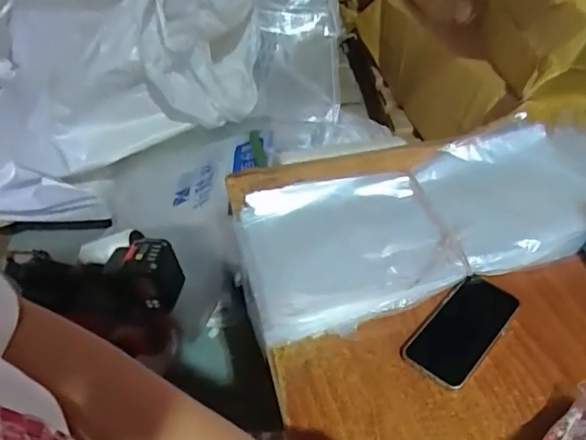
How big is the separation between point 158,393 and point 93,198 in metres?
0.896

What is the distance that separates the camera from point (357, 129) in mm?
1114

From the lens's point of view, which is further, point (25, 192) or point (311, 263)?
point (25, 192)

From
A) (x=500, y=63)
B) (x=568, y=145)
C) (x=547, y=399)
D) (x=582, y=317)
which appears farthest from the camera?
(x=500, y=63)

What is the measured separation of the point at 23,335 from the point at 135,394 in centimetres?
8.2

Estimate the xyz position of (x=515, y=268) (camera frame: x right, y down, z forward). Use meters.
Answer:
(0.272, 0.059, 0.576)

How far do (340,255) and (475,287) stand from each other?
165mm

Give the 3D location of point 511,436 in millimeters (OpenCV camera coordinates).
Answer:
(204, 204, 434)

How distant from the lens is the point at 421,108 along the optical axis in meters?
1.389

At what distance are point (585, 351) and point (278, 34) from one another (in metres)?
1.150

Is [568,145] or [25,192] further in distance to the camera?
[25,192]

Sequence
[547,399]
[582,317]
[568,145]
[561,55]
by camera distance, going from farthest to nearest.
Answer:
[561,55]
[568,145]
[582,317]
[547,399]

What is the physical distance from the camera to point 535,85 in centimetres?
90.9

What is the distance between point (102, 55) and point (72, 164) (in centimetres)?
23.2

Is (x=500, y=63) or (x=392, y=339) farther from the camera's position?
(x=500, y=63)

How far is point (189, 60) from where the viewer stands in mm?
1088

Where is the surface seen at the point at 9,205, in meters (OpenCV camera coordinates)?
(-0.591, -0.026, 1.224)

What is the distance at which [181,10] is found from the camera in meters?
1.045

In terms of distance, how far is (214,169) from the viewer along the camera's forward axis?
1.046 meters

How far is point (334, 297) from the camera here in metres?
0.550

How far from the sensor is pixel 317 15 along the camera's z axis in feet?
4.407

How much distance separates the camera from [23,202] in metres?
1.211

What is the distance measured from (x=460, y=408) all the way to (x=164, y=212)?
830 millimetres
